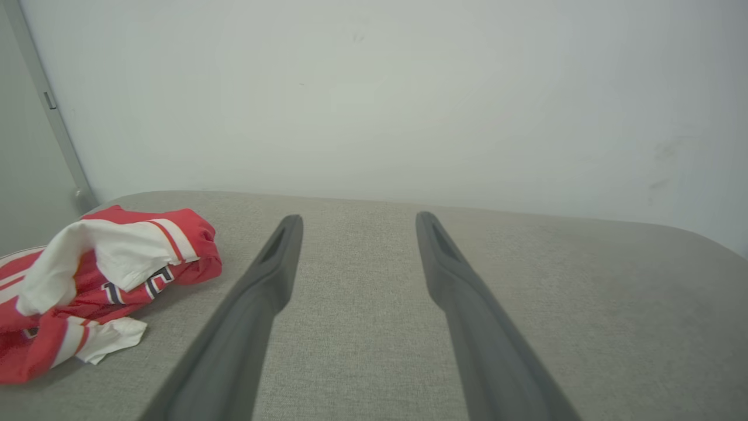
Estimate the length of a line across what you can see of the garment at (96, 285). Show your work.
True size ~ 10.8 cm
Edge pixels: (68, 226), (126, 347)
Size in pixels = sqrt((126 - 68)**2 + (347 - 226)**2) = 134 px
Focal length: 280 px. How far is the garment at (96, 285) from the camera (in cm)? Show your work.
Depth = focal length * true size / size in pixels = 280 * 10.8 / 134 = 22.6 cm
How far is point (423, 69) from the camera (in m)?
0.564
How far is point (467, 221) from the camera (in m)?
0.455
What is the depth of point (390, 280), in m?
0.316
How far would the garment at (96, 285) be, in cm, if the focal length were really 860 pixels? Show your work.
Depth = focal length * true size / size in pixels = 860 * 10.8 / 134 = 69.3 cm
